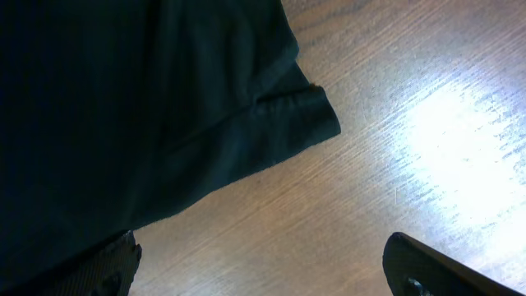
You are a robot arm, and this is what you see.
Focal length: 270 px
In the wrist camera image, the vertical offset of the black fabric at pixel 161,101 from the gripper's pointing line is 23 mm up.
The z-distance from the camera to the black fabric at pixel 161,101 is 186 mm.
